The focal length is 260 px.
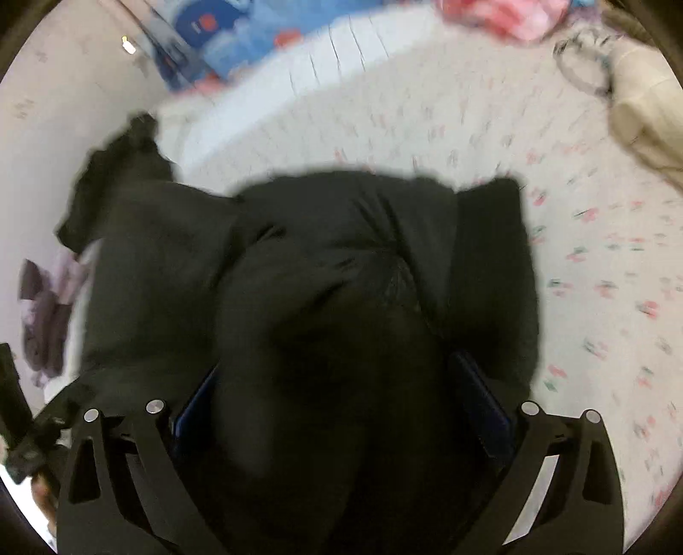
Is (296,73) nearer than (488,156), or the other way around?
(488,156)

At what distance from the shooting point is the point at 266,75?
20.45 inches

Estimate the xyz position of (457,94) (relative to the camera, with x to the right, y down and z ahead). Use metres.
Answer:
(0.140, -0.217, 0.232)

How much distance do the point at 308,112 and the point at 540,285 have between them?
40.5 centimetres

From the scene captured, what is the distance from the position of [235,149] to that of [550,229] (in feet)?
1.684

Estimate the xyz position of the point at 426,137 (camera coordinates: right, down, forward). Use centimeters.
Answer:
(8.7, -14.0, 22.5)

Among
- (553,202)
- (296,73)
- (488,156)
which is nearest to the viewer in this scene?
(553,202)

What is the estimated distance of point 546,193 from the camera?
0.143 meters

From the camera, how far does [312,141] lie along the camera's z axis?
1.045 ft

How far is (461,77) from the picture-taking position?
242mm

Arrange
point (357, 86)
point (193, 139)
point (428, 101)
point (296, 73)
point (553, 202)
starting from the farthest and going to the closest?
1. point (193, 139)
2. point (296, 73)
3. point (357, 86)
4. point (428, 101)
5. point (553, 202)

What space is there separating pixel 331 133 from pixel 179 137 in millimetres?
621

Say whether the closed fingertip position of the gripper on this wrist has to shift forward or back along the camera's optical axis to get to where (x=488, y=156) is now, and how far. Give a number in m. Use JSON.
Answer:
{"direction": "forward", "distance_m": 0.052}

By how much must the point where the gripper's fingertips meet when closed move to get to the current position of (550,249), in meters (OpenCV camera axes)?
(0.137, -0.055, 0.000)

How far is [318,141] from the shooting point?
31.1cm

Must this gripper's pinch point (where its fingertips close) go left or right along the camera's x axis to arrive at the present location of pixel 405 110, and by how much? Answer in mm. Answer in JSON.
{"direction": "right", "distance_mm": 77}

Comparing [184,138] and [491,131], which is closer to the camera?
[491,131]

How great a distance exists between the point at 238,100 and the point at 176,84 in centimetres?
49.1

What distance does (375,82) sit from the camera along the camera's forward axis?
32.0 centimetres

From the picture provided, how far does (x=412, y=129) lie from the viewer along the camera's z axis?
23.8 centimetres

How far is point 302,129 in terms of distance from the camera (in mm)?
349

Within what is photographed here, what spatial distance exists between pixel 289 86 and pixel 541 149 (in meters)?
0.500

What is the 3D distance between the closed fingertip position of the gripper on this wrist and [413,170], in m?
0.172

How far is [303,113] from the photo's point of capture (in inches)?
14.83

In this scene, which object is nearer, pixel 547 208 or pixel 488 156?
pixel 547 208

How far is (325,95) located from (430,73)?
0.188 metres

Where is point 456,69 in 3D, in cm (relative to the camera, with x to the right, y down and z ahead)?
(16.4, -29.1, 25.2)
